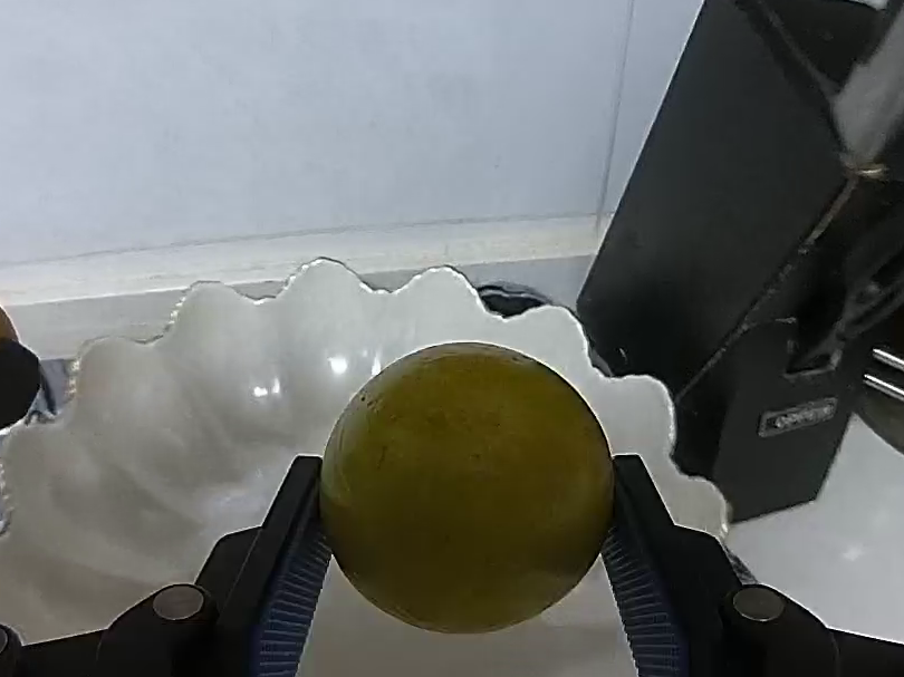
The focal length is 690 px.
Question: What would you say the width of the large yellow-green fruit seen at (465, 472) is? [centimetres] Tell me briefly.
Answer: roughly 4.5 centimetres

Question: How much distance separates the camera from the large yellow-green fruit seen at (465, 472)? [centimetres] Tell me briefly.
Answer: Depth: 9.4 centimetres.

